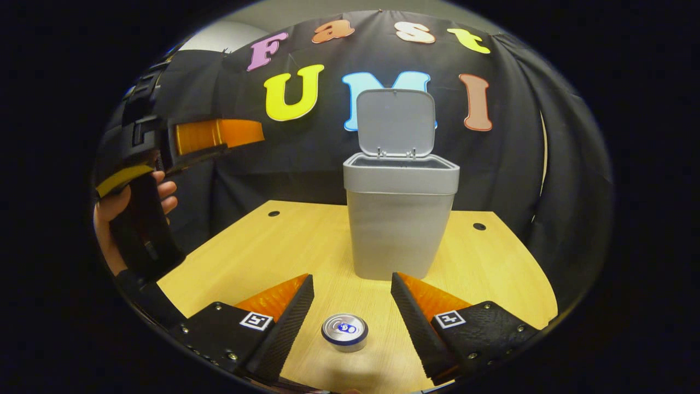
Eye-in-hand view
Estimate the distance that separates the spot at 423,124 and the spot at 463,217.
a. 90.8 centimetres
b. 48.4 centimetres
b
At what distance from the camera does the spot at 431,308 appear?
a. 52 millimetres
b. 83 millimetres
b
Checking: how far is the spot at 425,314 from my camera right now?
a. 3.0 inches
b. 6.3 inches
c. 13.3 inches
a
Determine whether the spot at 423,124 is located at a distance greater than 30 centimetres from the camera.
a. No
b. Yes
b
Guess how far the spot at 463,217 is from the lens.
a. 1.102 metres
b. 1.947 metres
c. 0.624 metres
c
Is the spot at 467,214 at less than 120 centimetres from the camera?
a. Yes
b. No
a
